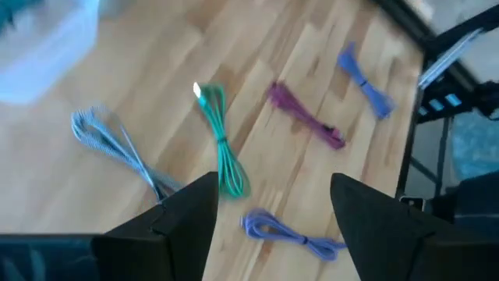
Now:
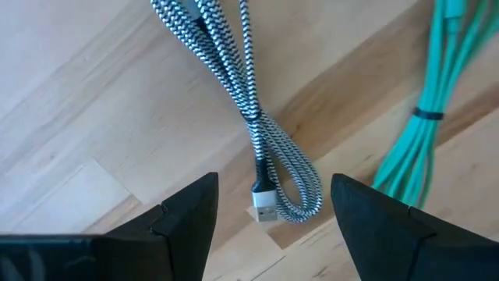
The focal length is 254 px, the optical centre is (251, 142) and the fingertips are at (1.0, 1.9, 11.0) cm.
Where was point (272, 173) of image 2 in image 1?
[163, 192]
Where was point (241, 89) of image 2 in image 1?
[132, 156]
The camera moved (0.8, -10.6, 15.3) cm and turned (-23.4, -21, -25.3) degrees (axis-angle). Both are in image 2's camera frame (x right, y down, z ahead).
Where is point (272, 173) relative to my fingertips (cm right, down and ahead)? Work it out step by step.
In image 1: (163, 192)
Lens distortion: small
Without the rotation = (163, 192) rotated by (23.4, 21, 25.3) degrees = (267, 68)
Disparity in y = 68 − 173 = -105 px
Pixels from centre = 68 − 142 = -74 px
Depth = (focal length × move down − pixels from centre × move ahead) / disparity = (254 × (-10.6) − (-74) × 15.3) / (-105) = (-2692.4 − (-1132.2)) / (-105) = -1560.2 / (-105) = 14.9 cm
Right of the camera = (x − centre x) × depth / focal length = (272 − 251) × 14.9 / 254 = 1.2 cm
Down from the camera = (y − centre y) × depth / focal length = (173 − 142) × 14.9 / 254 = 1.8 cm
Offset = (right, down, depth) − fingertips = (1.2, 1.8, 14.9) − (1.0, 1.9, 11.0) = (0.2, -0.1, 3.9) cm
Would the fingertips close on that exact spot? no
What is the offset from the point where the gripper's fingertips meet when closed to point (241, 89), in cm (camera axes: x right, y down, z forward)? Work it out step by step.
In image 1: (132, 156)
Lens distortion: small
Without the rotation = (132, 156) rotated by (23.4, 21, 25.3) degrees = (254, 21)
Disparity in y = 21 − 89 = -68 px
Pixels from centre = 21 − 142 = -121 px
Depth = (focal length × move down − pixels from centre × move ahead) / disparity = (254 × (-10.6) − (-121) × 15.3) / (-68) = (-2692.4 − (-1851.3)) / (-68) = -841.1 / (-68) = 12.4 cm
Right of the camera = (x − centre x) × depth / focal length = (241 − 251) × 12.4 / 254 = -0.5 cm
Down from the camera = (y − centre y) × depth / focal length = (89 − 142) × 12.4 / 254 = -2.6 cm
Offset = (right, down, depth) − fingertips = (-0.5, -2.6, 12.4) − (1.0, 1.9, 11.0) = (-1.5, -4.5, 1.4) cm
Would the fingertips close on that exact spot? no
